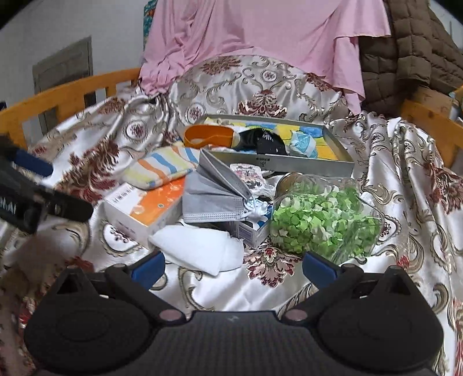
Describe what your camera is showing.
A pile of assorted items, including folded cloths, a shiny green item and an open container, sits on furniture covered in floral and animal-print fabric, with black gripper parts in the foreground.
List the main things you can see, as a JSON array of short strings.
["patterned fabric cover", "pink cloth", "striped folded cloth", "grey folded item", "white folded item", "shiny green item", "open box or tray with small items", "orange and white box", "wooden armrest", "black gripper parts"]
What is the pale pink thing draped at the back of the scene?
a piece of cloth
